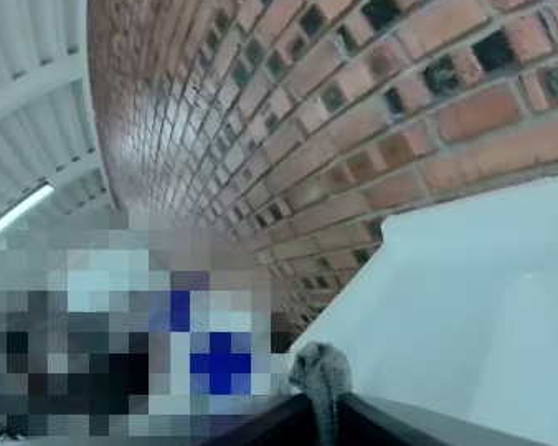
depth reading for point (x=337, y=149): 450 millimeters
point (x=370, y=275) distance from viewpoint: 347 millimeters
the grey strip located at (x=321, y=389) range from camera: 90 millimeters
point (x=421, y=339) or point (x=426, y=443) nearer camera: Point (x=426, y=443)
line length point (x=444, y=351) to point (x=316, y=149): 414 millimeters
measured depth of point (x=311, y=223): 611 millimeters
